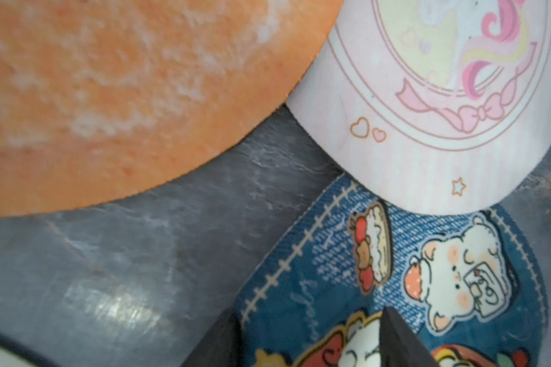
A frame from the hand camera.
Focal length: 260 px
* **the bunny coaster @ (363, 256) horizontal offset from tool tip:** Right 23 mm
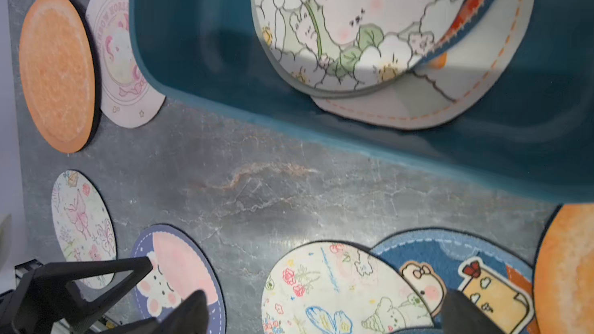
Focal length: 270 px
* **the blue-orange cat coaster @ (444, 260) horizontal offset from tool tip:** Right 95 mm
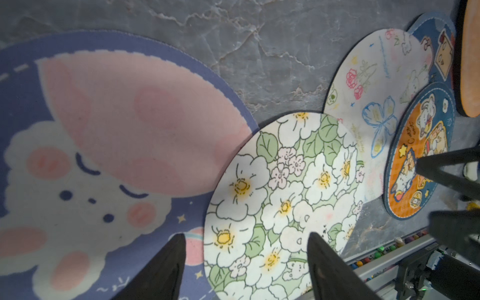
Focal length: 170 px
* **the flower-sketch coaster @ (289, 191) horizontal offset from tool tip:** Right 43 mm
